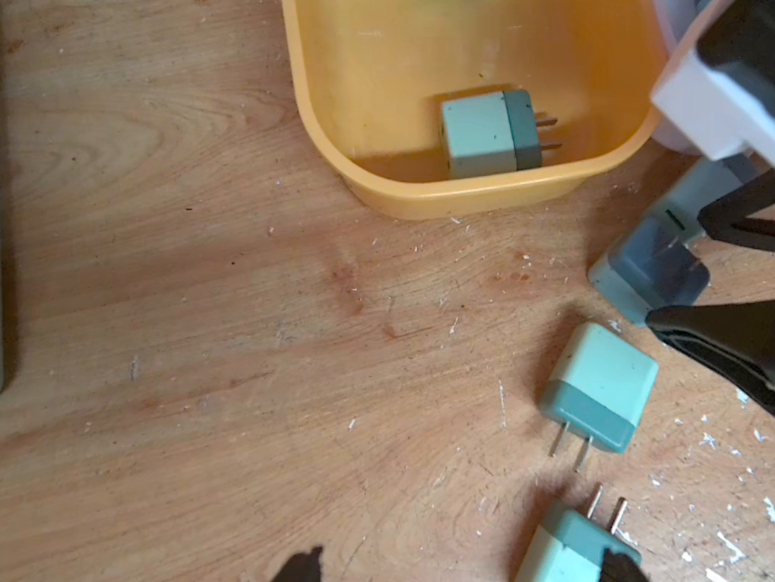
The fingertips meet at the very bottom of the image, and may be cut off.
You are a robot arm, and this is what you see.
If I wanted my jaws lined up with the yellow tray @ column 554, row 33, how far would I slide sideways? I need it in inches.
My estimate is 2.3in right.
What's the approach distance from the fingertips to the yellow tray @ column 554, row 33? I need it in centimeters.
26.7cm forward.
